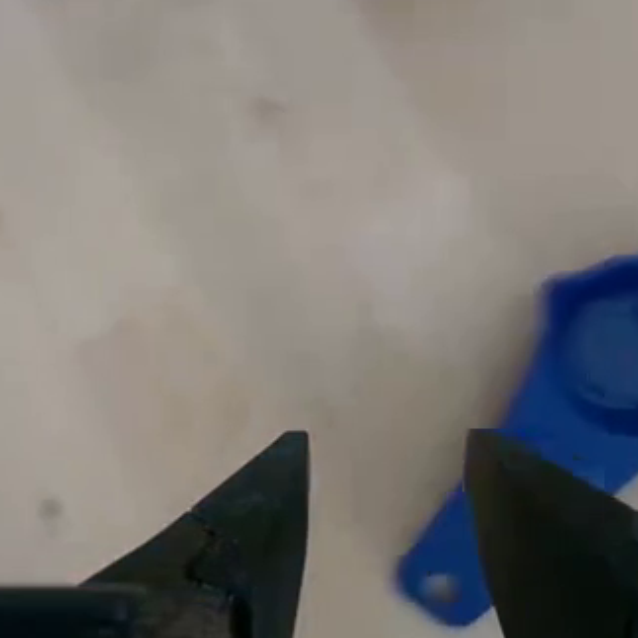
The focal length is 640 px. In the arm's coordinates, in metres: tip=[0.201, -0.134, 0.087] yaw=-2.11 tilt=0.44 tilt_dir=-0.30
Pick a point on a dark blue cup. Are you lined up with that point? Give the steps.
Dark blue cup: pixel (601, 390)
Going straight down, the gripper lands at: (386, 421)
Error right in the picture ~ 0.063 m
Error up in the picture ~ 0.011 m
Picture right, in the arm's axes = (cos(yaw), sin(yaw)) = (cos(-2.11), sin(-2.11)) = (-0.513, -0.858)
Picture up, in the arm's axes = (-sin(yaw), cos(yaw)) = (0.858, -0.513)
Move = error right * picture right + error up * picture up = 0.063 * (-0.513, -0.858) + 0.011 * (0.858, -0.513) = (-0.023, -0.060) m
Target = tip + move = (0.201, -0.134) + (-0.023, -0.060) = (0.178, -0.194) m
Length of the move = sqrt((-0.023)**2 + (-0.060)**2) = 0.064 m
Lined up (within 0.02 m)? 0.064 >= 0.02, so no
